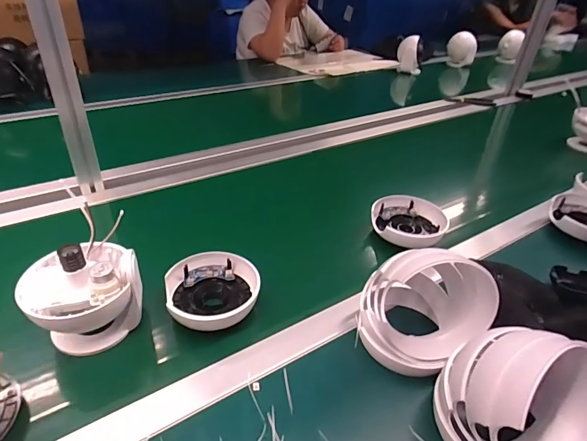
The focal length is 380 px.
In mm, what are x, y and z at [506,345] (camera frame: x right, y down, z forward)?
(179, 106, 333)

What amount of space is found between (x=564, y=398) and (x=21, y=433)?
0.494m

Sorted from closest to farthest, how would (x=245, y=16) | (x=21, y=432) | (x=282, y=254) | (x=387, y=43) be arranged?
(x=21, y=432)
(x=282, y=254)
(x=245, y=16)
(x=387, y=43)

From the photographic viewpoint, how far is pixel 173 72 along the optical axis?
69.61 inches

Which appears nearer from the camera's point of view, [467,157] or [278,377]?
[278,377]

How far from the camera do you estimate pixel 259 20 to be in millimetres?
1720

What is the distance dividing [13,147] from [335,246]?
1.038 m

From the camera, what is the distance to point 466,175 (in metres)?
1.523

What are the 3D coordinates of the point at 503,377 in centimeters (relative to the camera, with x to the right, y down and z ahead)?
(16.1, 12.1, 30.4)

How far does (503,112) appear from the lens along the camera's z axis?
144.1cm

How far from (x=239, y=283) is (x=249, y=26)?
1588mm

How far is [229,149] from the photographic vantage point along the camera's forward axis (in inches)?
36.39

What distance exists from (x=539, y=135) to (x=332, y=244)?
34.30 inches

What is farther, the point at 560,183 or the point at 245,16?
the point at 245,16

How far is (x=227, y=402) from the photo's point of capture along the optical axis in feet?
1.254

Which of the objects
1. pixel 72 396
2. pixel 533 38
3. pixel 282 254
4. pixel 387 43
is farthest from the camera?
pixel 387 43

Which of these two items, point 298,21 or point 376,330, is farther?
point 298,21

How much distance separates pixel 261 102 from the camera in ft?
5.478

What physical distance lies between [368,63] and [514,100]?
2.240ft

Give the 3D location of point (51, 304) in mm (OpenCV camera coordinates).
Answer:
(-251, 88, 387)

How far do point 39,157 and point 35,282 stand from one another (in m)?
0.909

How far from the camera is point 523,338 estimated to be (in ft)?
1.085

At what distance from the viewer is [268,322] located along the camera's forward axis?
936 mm
